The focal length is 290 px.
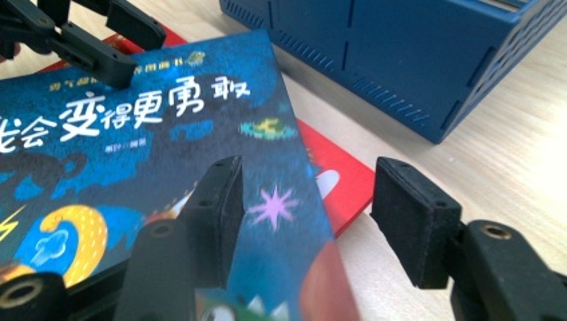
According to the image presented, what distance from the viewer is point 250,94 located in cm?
17.1

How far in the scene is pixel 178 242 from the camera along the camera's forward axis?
60mm

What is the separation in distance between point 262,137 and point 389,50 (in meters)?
0.099

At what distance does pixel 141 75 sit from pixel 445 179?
0.208 meters

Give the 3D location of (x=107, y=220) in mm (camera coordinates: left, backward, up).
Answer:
(79, -130, -27)

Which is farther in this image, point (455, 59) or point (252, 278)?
point (455, 59)

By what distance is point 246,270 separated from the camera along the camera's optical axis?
93mm

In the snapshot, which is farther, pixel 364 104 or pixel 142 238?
pixel 364 104

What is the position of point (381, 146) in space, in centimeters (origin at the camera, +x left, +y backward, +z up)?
(-6.8, -19.9, 1.0)

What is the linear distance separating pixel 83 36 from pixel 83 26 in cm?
19.7

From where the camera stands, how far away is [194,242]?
7.1 centimetres

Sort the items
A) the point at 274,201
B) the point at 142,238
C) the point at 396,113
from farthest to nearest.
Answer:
the point at 396,113, the point at 274,201, the point at 142,238

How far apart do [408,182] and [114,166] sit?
13.9 centimetres

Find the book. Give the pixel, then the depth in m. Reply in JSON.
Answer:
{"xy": [135, 134], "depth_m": 0.161}

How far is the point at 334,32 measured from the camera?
0.667ft

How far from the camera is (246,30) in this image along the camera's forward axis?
11.22 inches

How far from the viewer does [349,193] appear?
14.1 centimetres

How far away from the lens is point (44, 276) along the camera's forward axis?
0.054 metres
